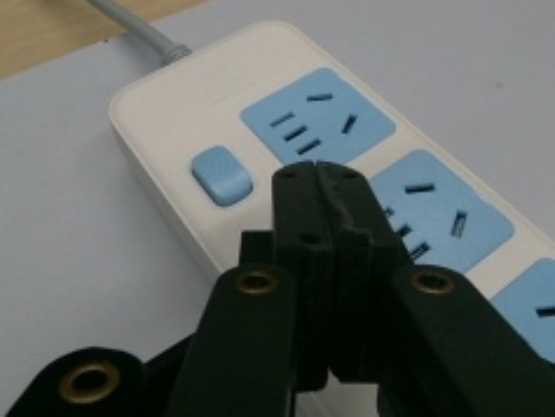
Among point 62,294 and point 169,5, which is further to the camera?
point 169,5

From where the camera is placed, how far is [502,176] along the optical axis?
16.8 cm

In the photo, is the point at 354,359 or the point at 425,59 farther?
the point at 425,59

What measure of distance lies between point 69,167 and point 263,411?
0.152 m

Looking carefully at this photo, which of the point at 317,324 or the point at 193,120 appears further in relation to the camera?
the point at 193,120

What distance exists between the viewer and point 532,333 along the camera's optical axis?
11.0cm

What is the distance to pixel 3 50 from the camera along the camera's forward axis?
9.85 inches

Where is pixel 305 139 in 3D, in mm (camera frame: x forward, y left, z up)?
(143, -8, 19)

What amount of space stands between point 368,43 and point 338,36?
0.043 ft

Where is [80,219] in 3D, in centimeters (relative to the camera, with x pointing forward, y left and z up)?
(16.8, 6.5, -0.3)

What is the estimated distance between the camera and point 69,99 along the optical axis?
19.9cm

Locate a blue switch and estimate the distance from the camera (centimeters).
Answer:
[221, 174], 13.6 centimeters

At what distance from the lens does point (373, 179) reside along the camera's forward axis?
0.441 feet

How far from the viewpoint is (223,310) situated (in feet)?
0.219

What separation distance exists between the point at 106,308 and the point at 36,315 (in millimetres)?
21

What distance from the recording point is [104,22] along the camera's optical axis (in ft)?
0.836

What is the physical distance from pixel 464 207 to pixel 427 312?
0.068 metres

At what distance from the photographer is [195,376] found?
0.057m

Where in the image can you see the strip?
(169, 106)
